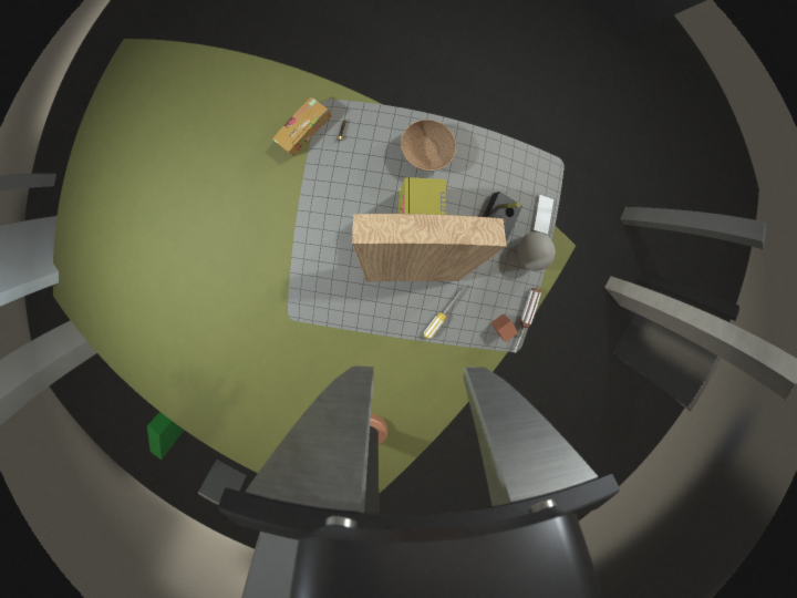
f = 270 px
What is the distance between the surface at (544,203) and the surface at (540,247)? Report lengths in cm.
10.4
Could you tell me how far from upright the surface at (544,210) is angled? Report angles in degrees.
89
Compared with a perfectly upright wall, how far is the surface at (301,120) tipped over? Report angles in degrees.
90
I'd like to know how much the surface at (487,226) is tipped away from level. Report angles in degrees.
23
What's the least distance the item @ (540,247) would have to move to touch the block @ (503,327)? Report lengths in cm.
9.5
